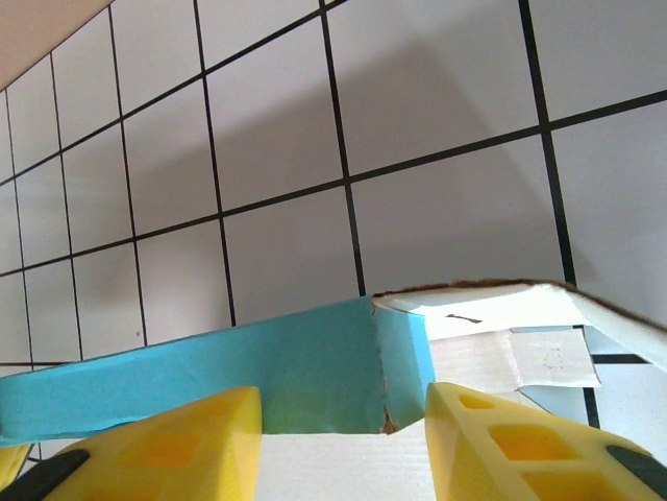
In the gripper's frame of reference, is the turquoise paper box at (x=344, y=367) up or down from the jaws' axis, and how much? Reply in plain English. I'd say 0.5 inches up.
